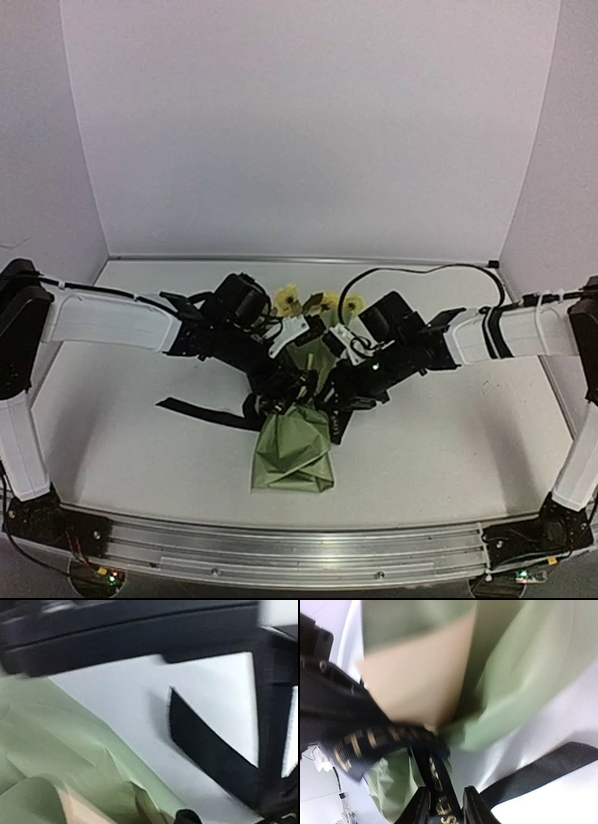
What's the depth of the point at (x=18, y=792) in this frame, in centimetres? 14.5 centimetres
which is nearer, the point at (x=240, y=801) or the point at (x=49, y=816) the point at (x=49, y=816)
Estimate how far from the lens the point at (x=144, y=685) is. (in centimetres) 21.7 centimetres
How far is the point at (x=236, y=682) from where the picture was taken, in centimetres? 22.1 centimetres
